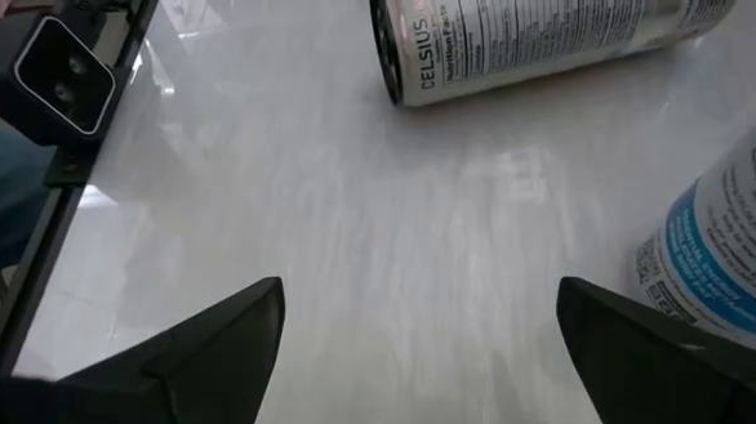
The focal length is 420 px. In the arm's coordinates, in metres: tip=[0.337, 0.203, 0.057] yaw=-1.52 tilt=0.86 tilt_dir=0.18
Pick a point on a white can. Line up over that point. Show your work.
White can: at (717, 259)
Where the gripper would land: (434, 352)
Gap right in the picture ≈ 0.082 m
Gap up in the picture ≈ 0.013 m
Picture right, in the arm's axes = (cos(yaw), sin(yaw)) = (cos(-1.52), sin(-1.52)) = (0.051, -0.999)
Picture up, in the arm's axes = (-sin(yaw), cos(yaw)) = (0.999, 0.051)
Move = gap right × picture right + gap up × picture up = 0.082 × (0.051, -0.999) + 0.013 × (0.999, 0.051) = (0.017, -0.081) m
Goal = tip + move = (0.337, 0.203) + (0.017, -0.081) = (0.354, 0.122) m
Distance to move = √(0.017² + (-0.081)²) = 0.083 m
Lined up already (within 0.02 m)? 0.083 ≥ 0.02, so no
